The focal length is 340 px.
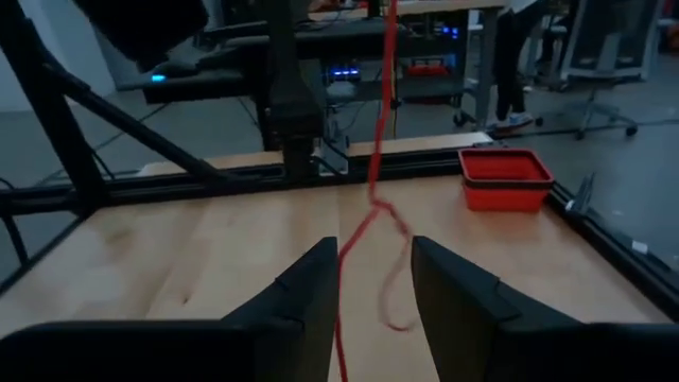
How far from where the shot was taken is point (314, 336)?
66 mm

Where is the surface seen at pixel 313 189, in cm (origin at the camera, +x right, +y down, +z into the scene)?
(-4.9, -0.5, 57.8)

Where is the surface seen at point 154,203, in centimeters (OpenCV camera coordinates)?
(-32.1, 1.9, 58.2)

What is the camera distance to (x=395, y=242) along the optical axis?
439 millimetres

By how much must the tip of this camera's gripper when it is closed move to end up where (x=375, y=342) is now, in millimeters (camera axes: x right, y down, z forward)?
(19, 120, 207)

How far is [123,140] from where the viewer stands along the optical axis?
3.105 m

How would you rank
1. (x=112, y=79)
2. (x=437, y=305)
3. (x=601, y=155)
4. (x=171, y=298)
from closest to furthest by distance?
(x=437, y=305)
(x=171, y=298)
(x=601, y=155)
(x=112, y=79)

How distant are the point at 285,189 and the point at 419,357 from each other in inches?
14.15

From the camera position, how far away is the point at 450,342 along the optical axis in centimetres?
7.5

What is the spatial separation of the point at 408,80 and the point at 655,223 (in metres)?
2.016

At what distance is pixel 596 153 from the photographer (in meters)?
2.246

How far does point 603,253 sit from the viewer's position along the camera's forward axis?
384 millimetres

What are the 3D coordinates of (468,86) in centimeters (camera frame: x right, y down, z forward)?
(99.1, -83.4, 270.2)

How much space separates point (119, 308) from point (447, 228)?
404 millimetres

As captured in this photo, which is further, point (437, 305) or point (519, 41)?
point (519, 41)

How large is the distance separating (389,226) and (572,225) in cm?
23.0

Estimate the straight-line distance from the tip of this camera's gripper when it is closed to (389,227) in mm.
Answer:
365

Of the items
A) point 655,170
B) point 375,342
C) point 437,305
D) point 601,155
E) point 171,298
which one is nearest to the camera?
point 437,305

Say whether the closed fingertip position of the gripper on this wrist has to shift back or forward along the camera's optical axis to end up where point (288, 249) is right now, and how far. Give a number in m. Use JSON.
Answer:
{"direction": "forward", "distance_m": 0.334}

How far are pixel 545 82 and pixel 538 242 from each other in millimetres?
3595

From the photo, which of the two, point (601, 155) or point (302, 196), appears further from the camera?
point (601, 155)

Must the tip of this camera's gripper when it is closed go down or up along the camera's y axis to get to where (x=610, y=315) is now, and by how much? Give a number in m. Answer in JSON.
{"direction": "down", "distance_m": 0.097}

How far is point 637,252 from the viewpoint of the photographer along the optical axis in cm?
36.2

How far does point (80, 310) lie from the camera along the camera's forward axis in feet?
1.250

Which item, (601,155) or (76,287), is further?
(601,155)

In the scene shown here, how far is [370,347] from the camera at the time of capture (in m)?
0.312

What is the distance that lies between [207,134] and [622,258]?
10.155ft
